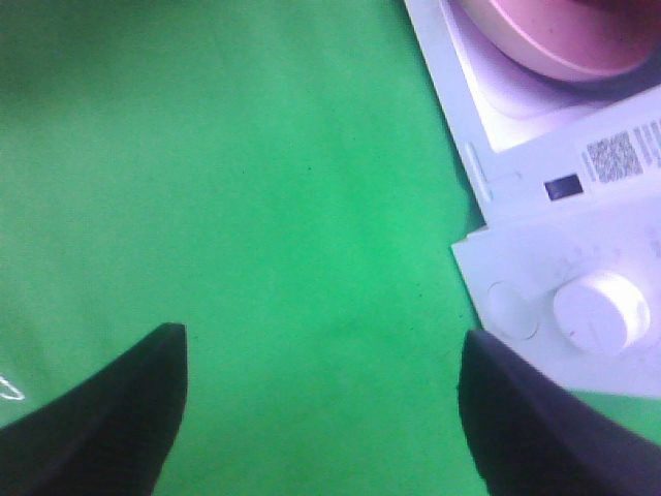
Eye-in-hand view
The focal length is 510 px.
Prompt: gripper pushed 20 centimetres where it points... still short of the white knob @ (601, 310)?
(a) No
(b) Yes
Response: a

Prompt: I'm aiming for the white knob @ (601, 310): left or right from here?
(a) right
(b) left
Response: a

